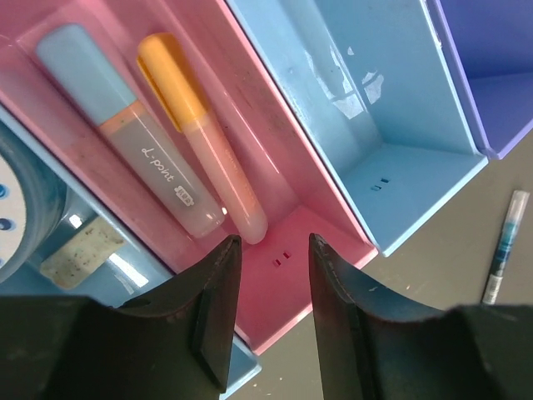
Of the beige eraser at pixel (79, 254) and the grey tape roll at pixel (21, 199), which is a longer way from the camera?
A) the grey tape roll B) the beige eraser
B
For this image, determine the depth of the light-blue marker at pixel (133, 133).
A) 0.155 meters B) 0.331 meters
A
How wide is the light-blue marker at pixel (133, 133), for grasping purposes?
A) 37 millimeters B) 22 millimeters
B
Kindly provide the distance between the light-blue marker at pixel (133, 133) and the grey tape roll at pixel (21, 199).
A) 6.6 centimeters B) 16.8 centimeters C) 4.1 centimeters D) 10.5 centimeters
A
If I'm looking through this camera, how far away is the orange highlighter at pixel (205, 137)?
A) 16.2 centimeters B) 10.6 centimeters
A
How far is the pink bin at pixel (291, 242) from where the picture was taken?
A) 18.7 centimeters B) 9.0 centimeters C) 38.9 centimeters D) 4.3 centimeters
A
